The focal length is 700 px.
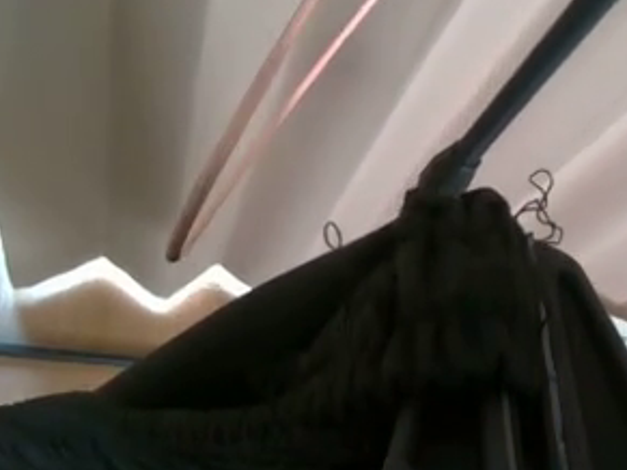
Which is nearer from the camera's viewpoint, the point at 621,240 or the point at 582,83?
the point at 582,83

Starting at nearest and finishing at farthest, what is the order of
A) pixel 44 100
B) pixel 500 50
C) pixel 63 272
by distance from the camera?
pixel 500 50 < pixel 44 100 < pixel 63 272

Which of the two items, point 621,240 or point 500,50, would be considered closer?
point 500,50

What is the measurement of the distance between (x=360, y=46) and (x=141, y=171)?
418 millimetres

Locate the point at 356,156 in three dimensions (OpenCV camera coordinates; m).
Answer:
(0.061, -0.103, 0.936)

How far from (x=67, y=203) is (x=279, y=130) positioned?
1.234 feet

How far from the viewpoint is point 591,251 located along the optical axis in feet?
3.45

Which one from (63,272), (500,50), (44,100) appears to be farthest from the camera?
(63,272)

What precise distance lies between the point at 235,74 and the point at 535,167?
0.39 m

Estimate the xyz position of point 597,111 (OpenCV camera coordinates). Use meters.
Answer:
(0.331, -0.147, 0.775)

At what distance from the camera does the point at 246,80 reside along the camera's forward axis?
830mm

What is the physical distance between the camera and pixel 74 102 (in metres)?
0.89

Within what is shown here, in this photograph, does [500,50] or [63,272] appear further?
[63,272]

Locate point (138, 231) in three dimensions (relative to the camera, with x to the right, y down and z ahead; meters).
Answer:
(-0.270, -0.002, 1.190)

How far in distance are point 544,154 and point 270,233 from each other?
466 mm

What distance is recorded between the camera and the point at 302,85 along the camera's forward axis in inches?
32.31

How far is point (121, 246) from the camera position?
1223 millimetres

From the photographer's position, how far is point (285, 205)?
3.475 ft

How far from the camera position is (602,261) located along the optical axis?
42.39 inches

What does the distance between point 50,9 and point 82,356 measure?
0.57 m

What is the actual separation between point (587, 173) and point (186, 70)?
20.16 inches

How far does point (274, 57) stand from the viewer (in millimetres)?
784

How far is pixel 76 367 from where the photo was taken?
44.44 inches
